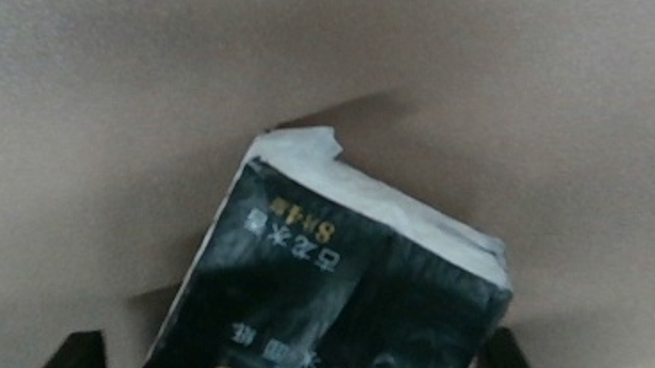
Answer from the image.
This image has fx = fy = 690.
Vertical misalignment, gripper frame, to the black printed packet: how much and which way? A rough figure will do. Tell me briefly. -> Approximately 25 mm up.
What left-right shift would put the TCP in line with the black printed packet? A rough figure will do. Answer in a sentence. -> That's 10 mm right.
